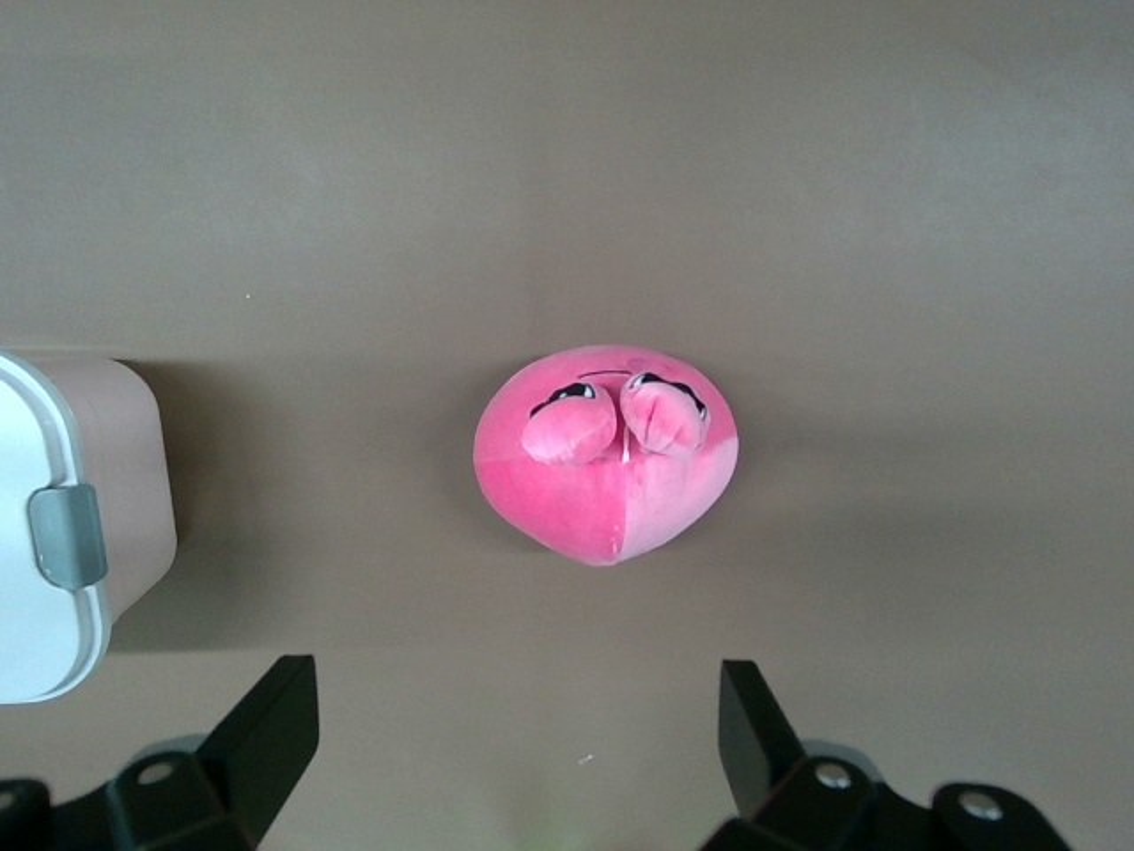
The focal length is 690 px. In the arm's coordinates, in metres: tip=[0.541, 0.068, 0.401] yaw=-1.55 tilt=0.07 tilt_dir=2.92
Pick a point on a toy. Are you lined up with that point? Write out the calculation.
Toy: pixel (605, 447)
Going straight down, the gripper lands at: (554, 460)
Error right in the image ≈ 0.029 m
Error up in the image ≈ 0.004 m
Image right, in the arm's axes = (cos(yaw), sin(yaw)) = (cos(-1.55), sin(-1.55)) = (0.021, -1.000)
Image up, in the arm's axes = (-sin(yaw), cos(yaw)) = (1.000, 0.021)
Move = error right × image right + error up × image up = 0.029 × (0.021, -1.000) + 0.004 × (1.000, 0.021) = (0.005, -0.029) m
Target = tip + move = (0.541, 0.068) + (0.005, -0.029) = (0.546, 0.039) m
Distance to move = √(0.005² + (-0.029)²) = 0.029 m
Lined up (within 0.02 m)? 0.029 ≥ 0.02, so no
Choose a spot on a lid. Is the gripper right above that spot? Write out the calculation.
Lid: pixel (54, 550)
Going straight down, the gripper lands at: (554, 460)
Error right in the image ≈ -0.306 m
Error up in the image ≈ -0.057 m
Image right, in the arm's axes = (cos(yaw), sin(yaw)) = (cos(-1.55), sin(-1.55)) = (0.021, -1.000)
Image up, in the arm's axes = (-sin(yaw), cos(yaw)) = (1.000, 0.021)
Move = error right × image right + error up × image up = -0.306 × (0.021, -1.000) + (-0.057) × (1.000, 0.021) = (-0.063, 0.305) m
Target = tip + move = (0.541, 0.068) + (-0.063, 0.305) = (0.478, 0.373) m
Distance to move = √((-0.063)² + 0.305²) = 0.311 m
Lined up (within 0.02 m)? 0.311 ≥ 0.02, so no
